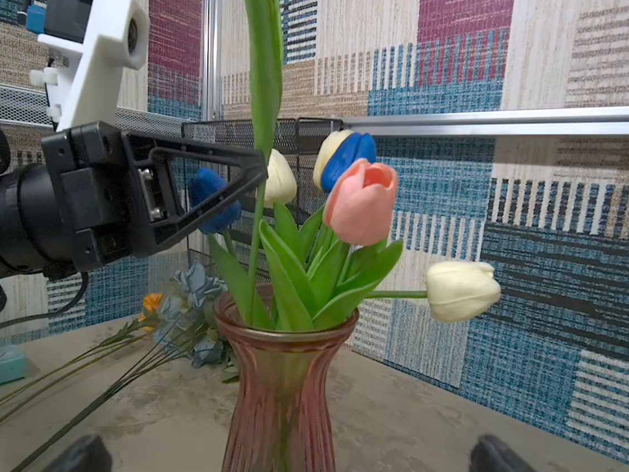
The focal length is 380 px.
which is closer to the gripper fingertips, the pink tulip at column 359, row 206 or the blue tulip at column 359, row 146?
pink tulip
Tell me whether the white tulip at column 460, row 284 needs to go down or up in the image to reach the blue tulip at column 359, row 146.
up
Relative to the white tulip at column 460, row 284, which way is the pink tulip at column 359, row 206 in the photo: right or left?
left
